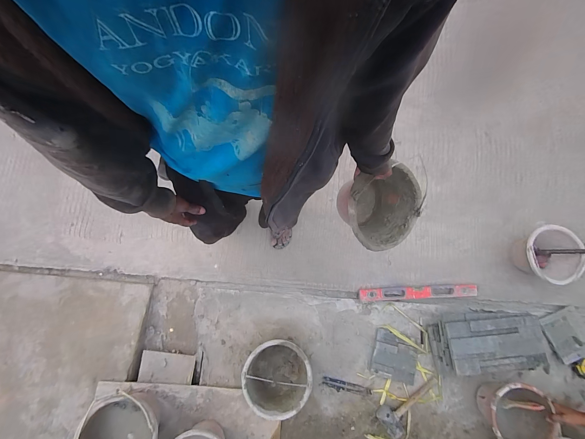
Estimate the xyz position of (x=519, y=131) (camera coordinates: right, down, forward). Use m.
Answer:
(1.162, -0.451, 1.313)

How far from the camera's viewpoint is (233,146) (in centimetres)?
33.5

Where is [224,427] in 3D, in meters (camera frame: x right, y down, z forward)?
(-0.290, 0.891, 1.099)

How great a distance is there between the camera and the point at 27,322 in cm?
116.1

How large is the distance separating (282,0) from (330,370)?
131.1 centimetres

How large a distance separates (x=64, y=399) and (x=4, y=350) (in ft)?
1.238

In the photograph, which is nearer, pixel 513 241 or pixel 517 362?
pixel 517 362

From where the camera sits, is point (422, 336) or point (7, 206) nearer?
point (422, 336)

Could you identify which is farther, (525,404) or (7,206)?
(7,206)

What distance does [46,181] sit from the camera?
4.339 ft

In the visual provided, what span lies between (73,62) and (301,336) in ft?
4.011

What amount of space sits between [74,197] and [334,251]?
1.347 meters

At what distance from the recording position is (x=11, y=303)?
3.944 feet

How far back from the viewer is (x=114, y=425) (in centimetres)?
97.0

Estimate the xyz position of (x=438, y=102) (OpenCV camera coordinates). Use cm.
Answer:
(79.6, -63.9, 139.4)

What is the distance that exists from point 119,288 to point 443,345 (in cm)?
149.9

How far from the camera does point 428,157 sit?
1.353 meters

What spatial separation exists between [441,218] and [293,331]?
36.01 inches

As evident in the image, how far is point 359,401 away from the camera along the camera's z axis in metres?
1.146

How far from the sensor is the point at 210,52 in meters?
0.204

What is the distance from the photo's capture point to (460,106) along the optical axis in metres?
1.379
